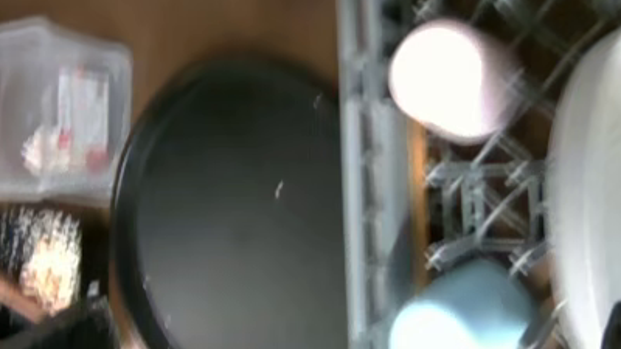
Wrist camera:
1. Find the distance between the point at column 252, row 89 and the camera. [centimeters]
51.3 cm.
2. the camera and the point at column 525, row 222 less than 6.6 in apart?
No.
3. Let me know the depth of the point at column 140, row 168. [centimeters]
61.0 cm.
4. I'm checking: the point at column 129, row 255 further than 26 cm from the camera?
Yes.
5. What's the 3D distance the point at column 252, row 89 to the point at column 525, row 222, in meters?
0.292 m.
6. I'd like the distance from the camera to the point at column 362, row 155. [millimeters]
343 mm.
